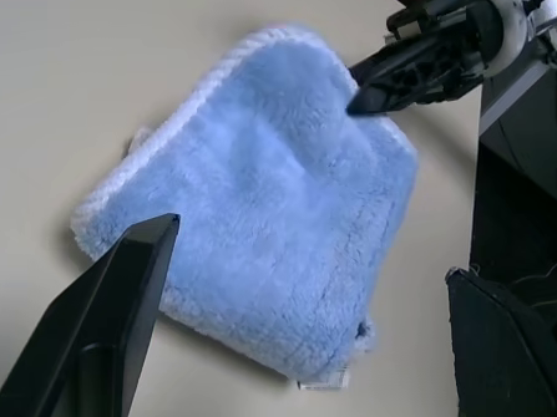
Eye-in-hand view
Please compare the surface at <471, 321> and the surface at <44, 416> and say which is nearer to the camera.
surface at <44, 416>
Where along the depth axis is the surface at <46, 375>, counting from the camera (centimeters)? Just the number.
6.6
Work out how far the surface at <122, 262> is from the camera's viewpoint. (Unit: centimeters) Just the number.
9.0
What depth would a depth sensor at the camera report for the surface at <474, 344> (centimeters)? Just the number.
9.8
Estimate depth: the surface at <47, 324>. (Unit: centimeters) Just the number.
7.5
